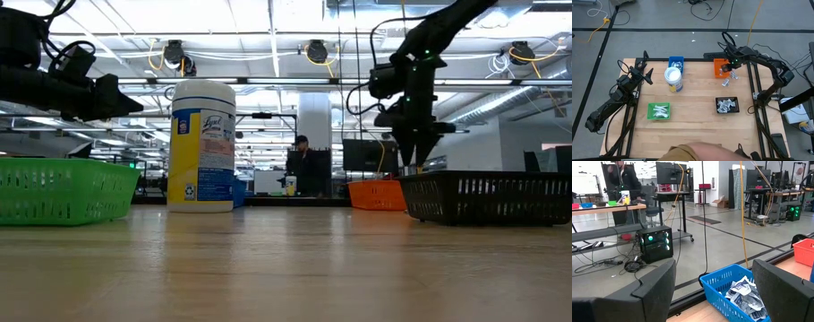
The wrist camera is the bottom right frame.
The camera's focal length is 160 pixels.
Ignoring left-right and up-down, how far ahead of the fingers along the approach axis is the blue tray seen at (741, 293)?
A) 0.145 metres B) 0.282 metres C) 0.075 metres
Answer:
A
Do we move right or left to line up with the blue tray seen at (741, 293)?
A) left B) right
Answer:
B
